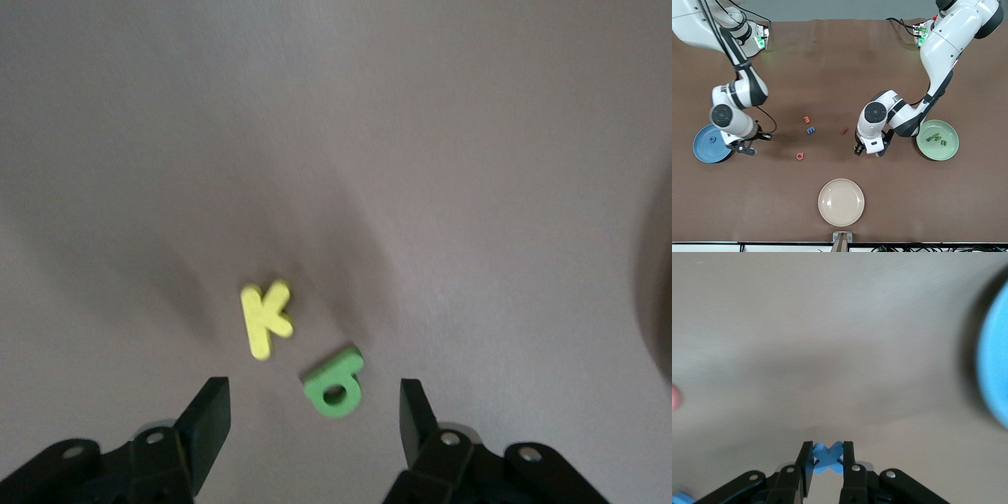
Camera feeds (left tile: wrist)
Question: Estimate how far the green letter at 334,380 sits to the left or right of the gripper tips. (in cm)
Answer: right by 0.8 cm

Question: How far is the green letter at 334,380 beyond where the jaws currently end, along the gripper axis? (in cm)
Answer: 2.8 cm

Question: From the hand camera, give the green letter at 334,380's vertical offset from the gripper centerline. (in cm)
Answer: up by 0.1 cm

